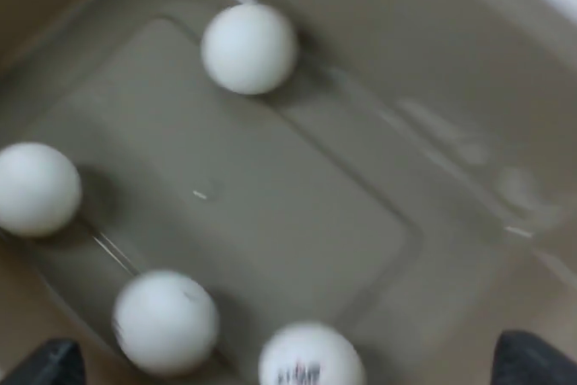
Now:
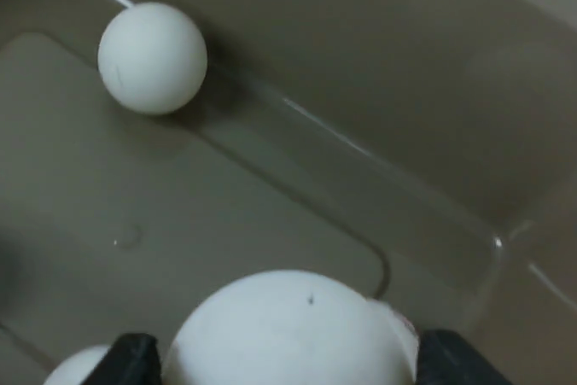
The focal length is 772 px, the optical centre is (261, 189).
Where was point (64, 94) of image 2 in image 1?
[179, 70]
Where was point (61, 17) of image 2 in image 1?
[188, 4]
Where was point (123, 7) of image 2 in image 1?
[235, 2]
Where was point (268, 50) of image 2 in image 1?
[348, 48]
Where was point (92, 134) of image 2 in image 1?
[195, 105]
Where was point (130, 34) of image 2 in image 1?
[230, 30]
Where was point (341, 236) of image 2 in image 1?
[384, 214]
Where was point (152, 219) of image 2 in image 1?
[230, 180]
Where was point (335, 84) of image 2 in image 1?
[399, 84]
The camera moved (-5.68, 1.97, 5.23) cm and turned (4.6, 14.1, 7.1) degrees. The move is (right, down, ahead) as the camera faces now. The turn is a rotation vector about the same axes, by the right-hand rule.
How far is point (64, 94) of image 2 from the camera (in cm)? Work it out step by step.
In image 1: (179, 70)
Lens distortion: small
Without the rotation = (179, 70) rotated by (-4.6, -14.1, -7.1) degrees = (-32, 151)
Disparity in x = -32 − 64 = -96 px
Pixels from centre = -32 − 261 = -293 px
Depth = (focal length × move right − pixels from centre × move ahead) / disparity = (772 × (-5.68) − (-293) × 5.23) / (-96) = (-4384.96 − (-1532.39)) / (-96) = -2852.57 / (-96) = 29.7 cm
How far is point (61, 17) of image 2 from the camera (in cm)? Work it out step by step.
In image 1: (188, 4)
Lens distortion: small
Without the rotation = (188, 4) rotated by (-4.6, -14.1, -7.1) degrees = (-29, 83)
Disparity in x = -29 − 61 = -90 px
Pixels from centre = -29 − 261 = -290 px
Depth = (focal length × move right − pixels from centre × move ahead) / disparity = (772 × (-5.68) − (-290) × 5.23) / (-90) = (-4384.96 − (-1516.7)) / (-90) = -2868.26 / (-90) = 31.9 cm
